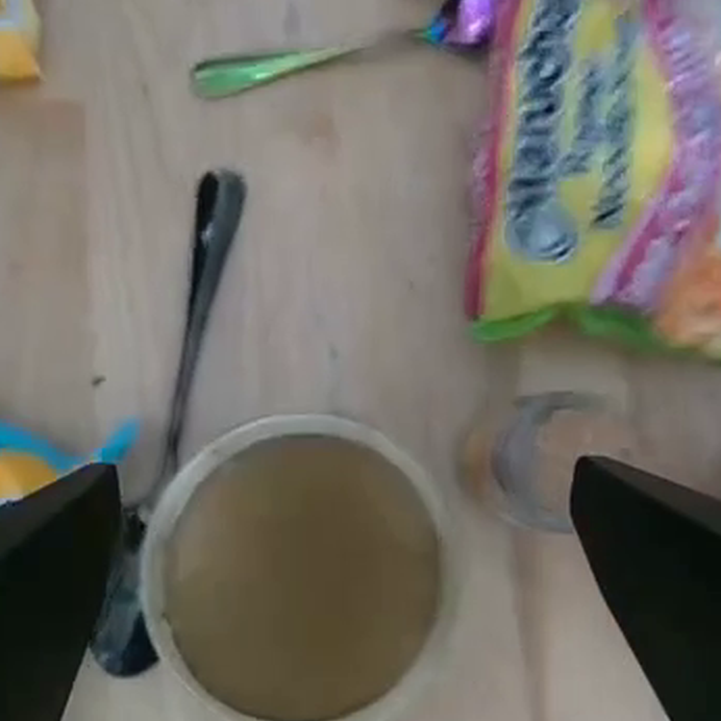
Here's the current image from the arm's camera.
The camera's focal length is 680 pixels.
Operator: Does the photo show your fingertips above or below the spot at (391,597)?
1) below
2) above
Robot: 2) above
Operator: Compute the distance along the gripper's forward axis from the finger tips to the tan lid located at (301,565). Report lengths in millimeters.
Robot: 7 mm.
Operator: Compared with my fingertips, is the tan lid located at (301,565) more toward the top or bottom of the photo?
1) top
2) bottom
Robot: 2) bottom
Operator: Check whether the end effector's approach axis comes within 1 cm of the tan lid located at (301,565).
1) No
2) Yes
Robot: 1) No
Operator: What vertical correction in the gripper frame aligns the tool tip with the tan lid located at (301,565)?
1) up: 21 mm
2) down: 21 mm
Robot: 2) down: 21 mm
